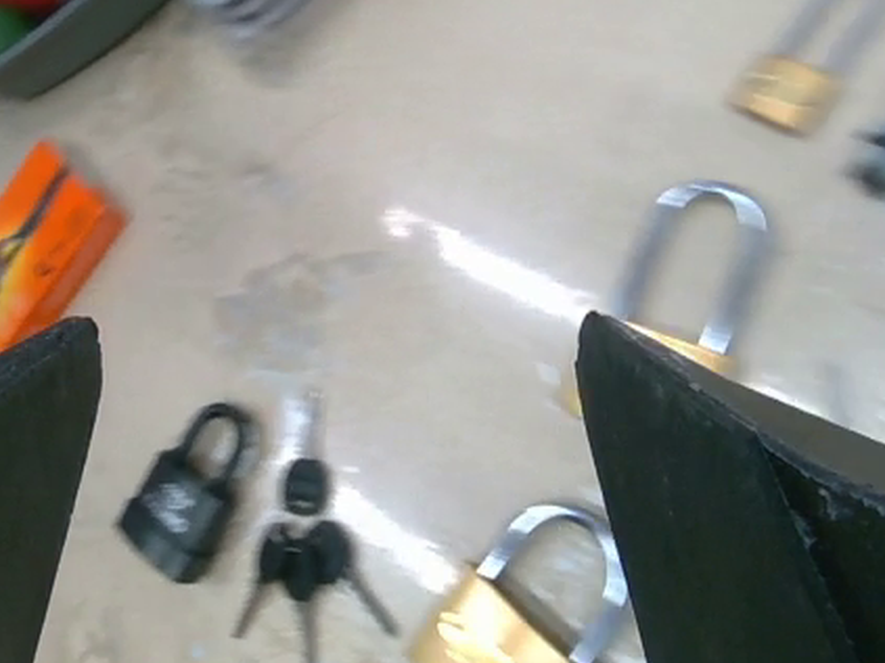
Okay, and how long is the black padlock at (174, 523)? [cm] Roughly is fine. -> 9 cm or so.
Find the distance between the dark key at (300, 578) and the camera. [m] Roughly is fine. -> Roughly 0.40 m.
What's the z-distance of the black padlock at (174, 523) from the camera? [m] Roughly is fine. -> 0.42 m, roughly.
